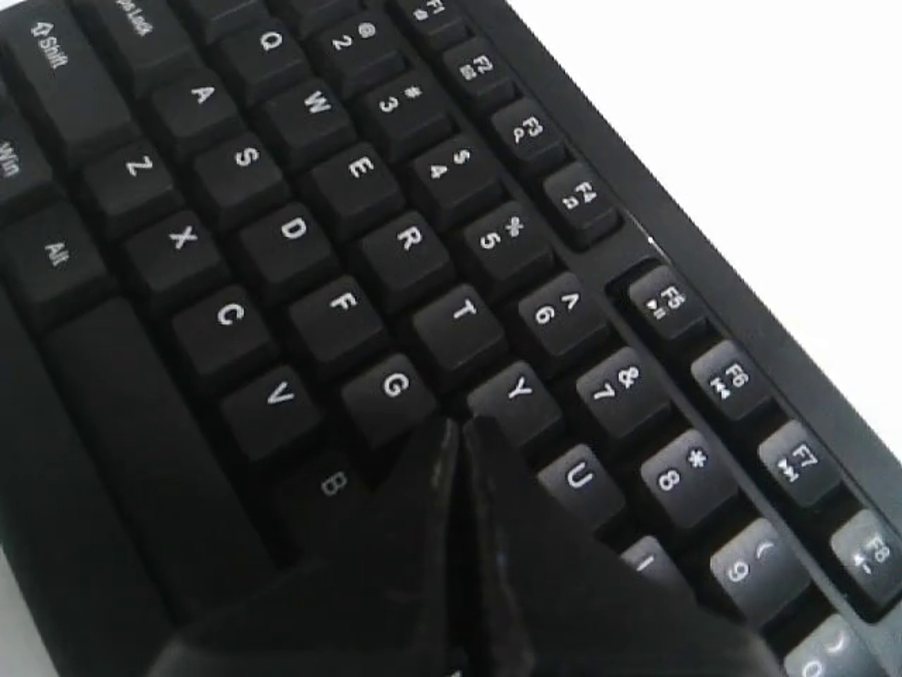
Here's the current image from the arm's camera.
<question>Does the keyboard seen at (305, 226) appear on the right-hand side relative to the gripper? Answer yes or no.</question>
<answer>No</answer>
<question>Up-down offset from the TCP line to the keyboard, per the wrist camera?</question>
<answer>Up by 41mm</answer>
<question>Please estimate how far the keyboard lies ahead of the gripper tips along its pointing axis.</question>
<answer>Roughly 36mm</answer>
